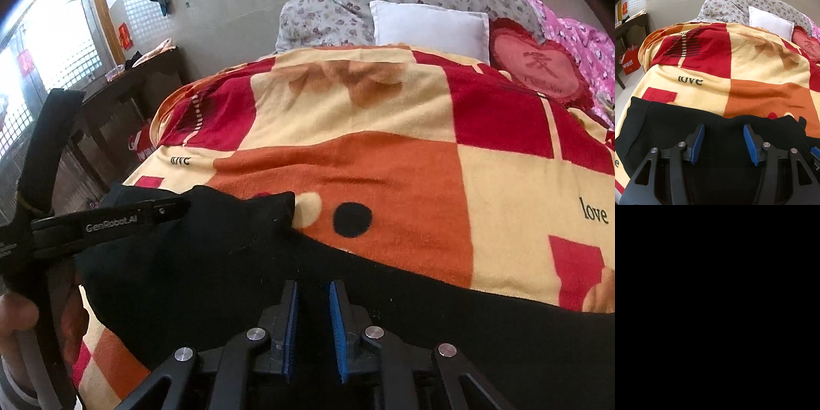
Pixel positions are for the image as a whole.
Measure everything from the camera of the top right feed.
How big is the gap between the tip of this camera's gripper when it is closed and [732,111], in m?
0.037

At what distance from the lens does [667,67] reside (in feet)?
0.700

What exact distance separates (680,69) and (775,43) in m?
0.258

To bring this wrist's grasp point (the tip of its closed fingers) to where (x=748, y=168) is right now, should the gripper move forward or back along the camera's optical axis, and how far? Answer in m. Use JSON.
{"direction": "back", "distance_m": 0.035}

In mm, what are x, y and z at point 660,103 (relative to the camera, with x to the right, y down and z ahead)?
(-91, 2, 134)

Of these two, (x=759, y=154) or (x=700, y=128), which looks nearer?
(x=759, y=154)

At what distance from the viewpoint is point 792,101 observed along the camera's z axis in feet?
0.563

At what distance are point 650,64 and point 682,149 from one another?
413mm

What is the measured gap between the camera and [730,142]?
0.114m

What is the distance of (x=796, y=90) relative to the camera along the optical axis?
0.623 ft

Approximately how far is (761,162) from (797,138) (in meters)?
0.107

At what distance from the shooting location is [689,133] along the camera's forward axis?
11.6cm

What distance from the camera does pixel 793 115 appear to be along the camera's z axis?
0.502 feet

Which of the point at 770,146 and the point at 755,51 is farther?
the point at 755,51

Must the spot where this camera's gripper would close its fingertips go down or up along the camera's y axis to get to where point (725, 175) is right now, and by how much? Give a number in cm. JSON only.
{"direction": "down", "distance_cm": 5.0}

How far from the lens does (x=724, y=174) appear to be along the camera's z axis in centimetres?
9.1

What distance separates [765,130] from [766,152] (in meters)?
0.061

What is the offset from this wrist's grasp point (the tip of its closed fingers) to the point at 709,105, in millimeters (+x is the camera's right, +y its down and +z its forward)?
(-21, -30, 31)

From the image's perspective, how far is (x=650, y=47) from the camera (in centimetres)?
29.3

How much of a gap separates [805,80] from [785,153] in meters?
0.268

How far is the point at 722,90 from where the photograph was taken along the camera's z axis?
0.175 metres

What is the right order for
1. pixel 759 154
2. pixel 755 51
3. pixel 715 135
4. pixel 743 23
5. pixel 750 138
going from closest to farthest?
pixel 759 154
pixel 750 138
pixel 715 135
pixel 755 51
pixel 743 23

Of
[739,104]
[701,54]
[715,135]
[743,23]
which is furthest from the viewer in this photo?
[743,23]

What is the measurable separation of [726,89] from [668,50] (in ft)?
0.692

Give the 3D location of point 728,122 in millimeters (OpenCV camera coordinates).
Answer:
(15, 27, 126)

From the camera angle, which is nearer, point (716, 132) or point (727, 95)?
point (716, 132)

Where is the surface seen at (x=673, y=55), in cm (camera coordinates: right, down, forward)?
(-12.6, -13.1, 22.9)
